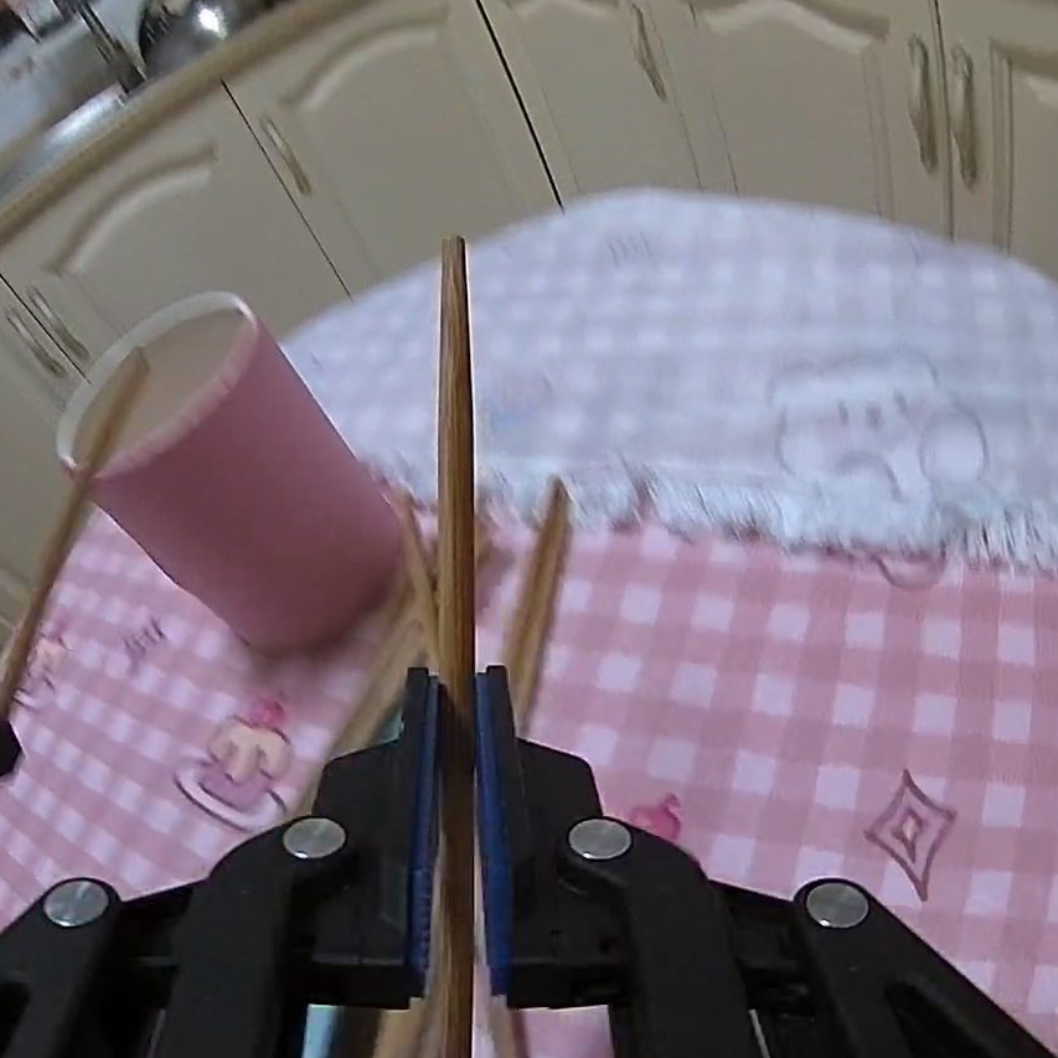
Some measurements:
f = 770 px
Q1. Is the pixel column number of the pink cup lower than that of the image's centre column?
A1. yes

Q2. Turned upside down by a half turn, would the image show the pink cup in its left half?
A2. no

